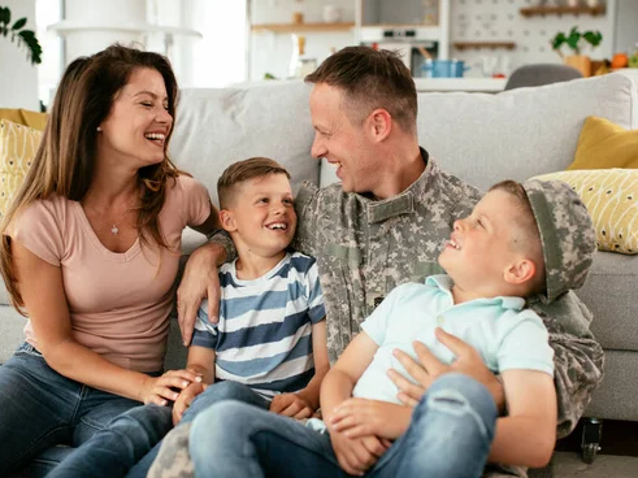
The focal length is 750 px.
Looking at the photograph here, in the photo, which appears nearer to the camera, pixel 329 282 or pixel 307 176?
pixel 329 282

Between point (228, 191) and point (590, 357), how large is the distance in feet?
2.86

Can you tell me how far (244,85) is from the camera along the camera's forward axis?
633 cm

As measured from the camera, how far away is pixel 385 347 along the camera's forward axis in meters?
1.28

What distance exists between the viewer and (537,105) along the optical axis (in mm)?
2470

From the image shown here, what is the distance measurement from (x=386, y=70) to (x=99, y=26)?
14.8ft

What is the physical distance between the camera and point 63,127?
1624 mm

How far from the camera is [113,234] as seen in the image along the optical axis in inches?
66.9

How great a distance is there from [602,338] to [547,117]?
868mm

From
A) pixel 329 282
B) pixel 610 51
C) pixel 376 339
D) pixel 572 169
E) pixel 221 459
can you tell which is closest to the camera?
pixel 221 459

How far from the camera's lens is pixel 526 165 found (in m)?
2.40

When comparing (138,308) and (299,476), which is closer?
(299,476)

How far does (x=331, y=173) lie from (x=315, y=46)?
19.2ft

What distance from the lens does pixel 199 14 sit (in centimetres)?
836

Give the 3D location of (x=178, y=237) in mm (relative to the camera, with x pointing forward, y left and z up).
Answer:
(1812, 337, 5)

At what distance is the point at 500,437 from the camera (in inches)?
40.4

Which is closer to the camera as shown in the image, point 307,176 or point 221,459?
point 221,459

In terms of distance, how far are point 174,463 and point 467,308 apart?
520mm

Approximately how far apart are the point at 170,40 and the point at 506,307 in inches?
235

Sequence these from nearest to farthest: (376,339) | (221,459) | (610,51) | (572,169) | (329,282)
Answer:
(221,459) → (376,339) → (329,282) → (572,169) → (610,51)

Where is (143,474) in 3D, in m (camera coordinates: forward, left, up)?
(1.29, 0.30, -0.40)

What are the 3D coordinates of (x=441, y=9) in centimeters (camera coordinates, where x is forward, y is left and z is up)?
(731, -119, 223)

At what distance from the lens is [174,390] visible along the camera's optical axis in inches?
61.5
